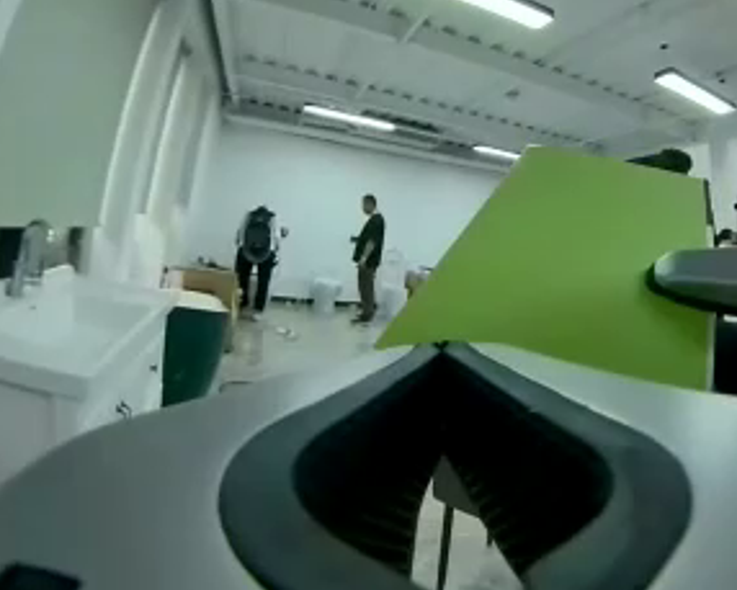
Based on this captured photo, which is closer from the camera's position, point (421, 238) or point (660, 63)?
point (660, 63)

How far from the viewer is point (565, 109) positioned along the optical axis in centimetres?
367.1

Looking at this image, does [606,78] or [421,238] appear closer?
[606,78]

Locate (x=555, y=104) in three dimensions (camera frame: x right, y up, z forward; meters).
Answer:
(2.095, 2.022, 3.590)

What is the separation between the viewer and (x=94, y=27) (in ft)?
4.52

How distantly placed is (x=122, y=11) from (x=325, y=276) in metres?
3.85

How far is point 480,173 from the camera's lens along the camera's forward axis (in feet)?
15.80

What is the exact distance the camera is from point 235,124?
173.85 inches

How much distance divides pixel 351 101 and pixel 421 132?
38.12 inches

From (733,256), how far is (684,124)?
501.0cm

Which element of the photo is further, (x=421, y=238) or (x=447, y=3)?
(x=421, y=238)

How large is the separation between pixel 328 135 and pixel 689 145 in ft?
14.79

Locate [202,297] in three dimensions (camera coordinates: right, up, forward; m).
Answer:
(-1.164, -0.063, 2.772)

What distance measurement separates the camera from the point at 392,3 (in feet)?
7.42

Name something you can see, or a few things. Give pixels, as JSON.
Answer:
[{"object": "green book", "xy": [596, 269]}]

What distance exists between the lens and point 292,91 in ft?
13.41

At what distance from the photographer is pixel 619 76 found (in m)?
2.68

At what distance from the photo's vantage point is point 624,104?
3.10 meters
